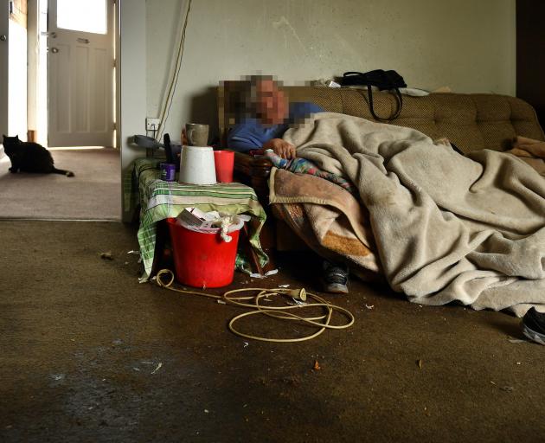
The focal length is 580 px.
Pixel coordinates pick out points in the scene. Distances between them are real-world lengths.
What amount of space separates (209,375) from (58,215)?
2.30 meters

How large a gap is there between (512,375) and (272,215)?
3.87ft

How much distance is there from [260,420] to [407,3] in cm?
304

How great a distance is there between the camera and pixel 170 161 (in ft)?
8.81

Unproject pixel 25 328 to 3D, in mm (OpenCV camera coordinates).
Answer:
(-722, 312, 1699)

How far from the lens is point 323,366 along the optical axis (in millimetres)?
1520

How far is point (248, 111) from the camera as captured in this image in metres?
2.86

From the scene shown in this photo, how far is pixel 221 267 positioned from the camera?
2139 millimetres

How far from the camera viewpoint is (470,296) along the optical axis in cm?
199

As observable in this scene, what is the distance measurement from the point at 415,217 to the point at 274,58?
5.33 ft

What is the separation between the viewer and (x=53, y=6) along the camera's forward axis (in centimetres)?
636

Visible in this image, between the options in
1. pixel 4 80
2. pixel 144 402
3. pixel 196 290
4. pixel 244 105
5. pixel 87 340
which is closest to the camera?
pixel 144 402

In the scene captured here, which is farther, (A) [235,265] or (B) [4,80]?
(B) [4,80]

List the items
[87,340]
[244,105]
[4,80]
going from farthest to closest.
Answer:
[4,80], [244,105], [87,340]

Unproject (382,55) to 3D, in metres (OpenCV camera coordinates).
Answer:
(0.67, -1.01, 3.54)

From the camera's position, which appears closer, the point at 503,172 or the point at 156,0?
the point at 503,172

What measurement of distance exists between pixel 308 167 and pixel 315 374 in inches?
41.8

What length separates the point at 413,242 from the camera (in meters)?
2.07

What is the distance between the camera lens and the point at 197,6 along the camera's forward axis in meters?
3.18

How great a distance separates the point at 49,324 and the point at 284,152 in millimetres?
1163

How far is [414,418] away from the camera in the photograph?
127cm

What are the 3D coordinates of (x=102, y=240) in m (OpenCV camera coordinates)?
(-0.85, 0.09, 2.89)

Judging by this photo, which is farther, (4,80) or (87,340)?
(4,80)
